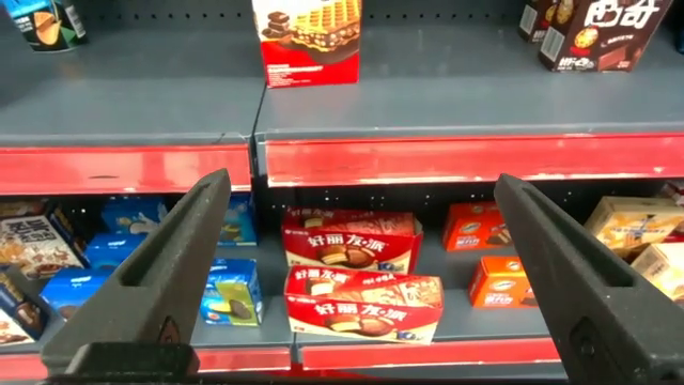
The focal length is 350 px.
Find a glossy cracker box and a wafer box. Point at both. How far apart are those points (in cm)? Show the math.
Glossy cracker box: at (371, 305), depth ~ 51.2 cm
Wafer box: at (307, 28), depth ~ 32.4 cm
Difference in the image plane ~ 32.9 cm
Depth difference = 51.2 - 32.4 = 18.8 cm
Total distance = sqrt(difference in the image plane**2 + depth difference**2) = sqrt(32.9**2 + 18.8**2) = 37.9 cm
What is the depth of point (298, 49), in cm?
33.7
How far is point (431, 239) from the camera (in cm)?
72.3
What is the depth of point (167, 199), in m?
0.665
